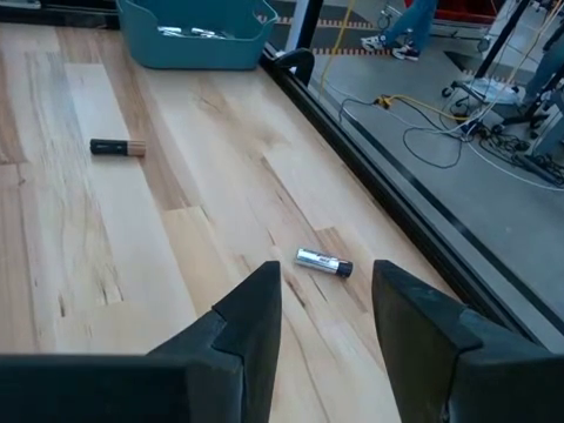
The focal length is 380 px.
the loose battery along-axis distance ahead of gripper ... 0.196 metres
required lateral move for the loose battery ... Right
